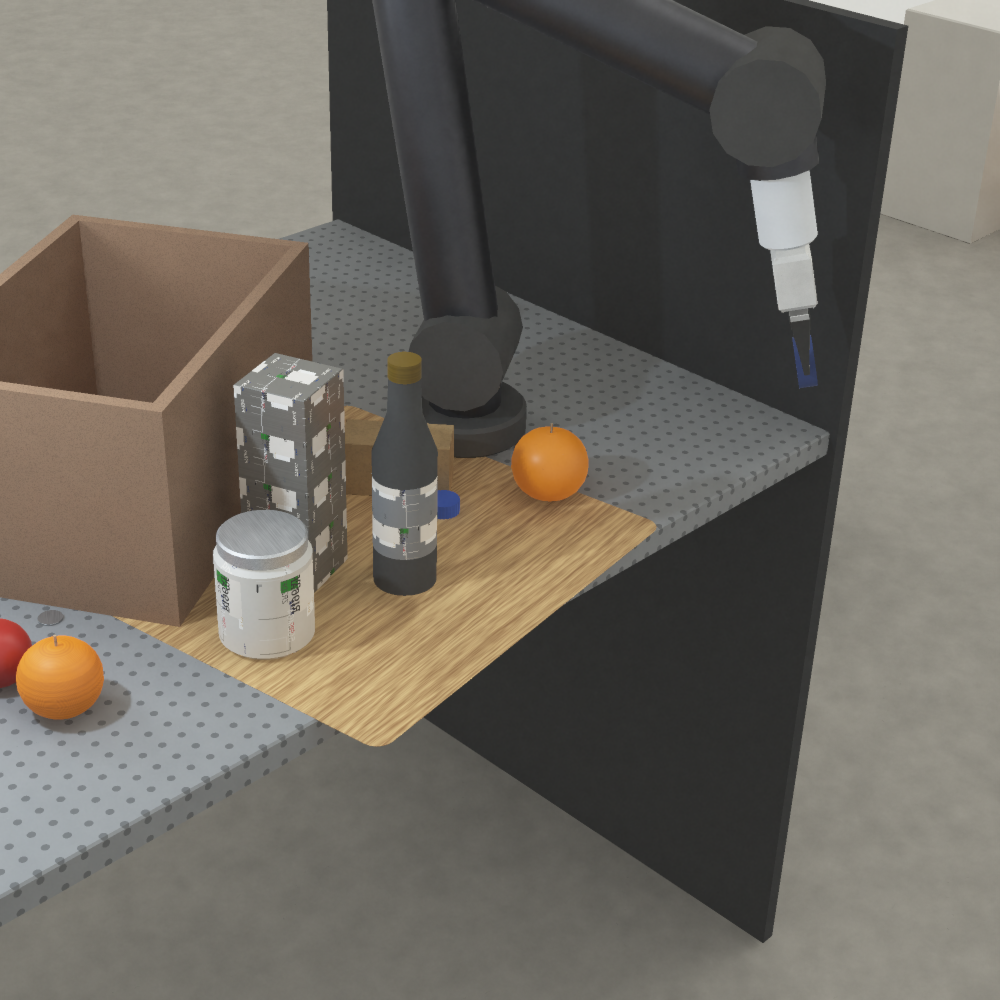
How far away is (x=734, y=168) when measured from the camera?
1.867 meters

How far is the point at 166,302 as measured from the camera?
1818mm

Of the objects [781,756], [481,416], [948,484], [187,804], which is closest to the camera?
[187,804]

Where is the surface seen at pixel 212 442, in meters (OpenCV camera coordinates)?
(-0.262, -0.052, 1.569)

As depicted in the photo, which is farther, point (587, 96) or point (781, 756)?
point (781, 756)

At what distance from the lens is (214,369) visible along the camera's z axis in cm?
154.8

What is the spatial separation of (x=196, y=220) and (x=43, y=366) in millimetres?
2718

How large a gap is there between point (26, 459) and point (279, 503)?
22.5 cm

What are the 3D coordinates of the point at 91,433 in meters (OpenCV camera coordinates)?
(-0.349, -0.057, 1.469)

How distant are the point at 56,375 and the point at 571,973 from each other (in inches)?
40.67

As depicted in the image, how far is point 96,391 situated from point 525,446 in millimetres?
502

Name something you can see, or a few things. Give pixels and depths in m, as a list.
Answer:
- jar (264, 584): 1.468 m
- box (296, 451): 1.526 m

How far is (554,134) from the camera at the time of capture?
2.041 m

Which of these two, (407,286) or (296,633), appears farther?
(407,286)

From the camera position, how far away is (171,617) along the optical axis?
155.2cm

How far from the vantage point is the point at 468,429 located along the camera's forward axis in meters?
1.814

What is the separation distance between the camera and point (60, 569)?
1.554 m

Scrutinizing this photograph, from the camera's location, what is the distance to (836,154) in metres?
1.767
